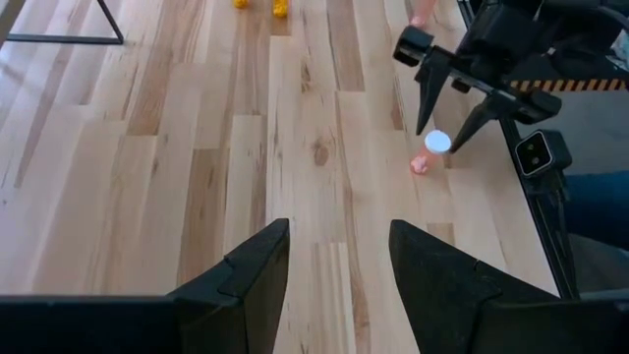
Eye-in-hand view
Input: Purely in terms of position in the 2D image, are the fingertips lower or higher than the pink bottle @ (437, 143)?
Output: lower
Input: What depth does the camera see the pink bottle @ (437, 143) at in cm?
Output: 33.8
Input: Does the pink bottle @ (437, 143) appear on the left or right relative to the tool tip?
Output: right
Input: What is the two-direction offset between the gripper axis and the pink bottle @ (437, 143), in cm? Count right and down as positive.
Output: (11.8, 2.4)
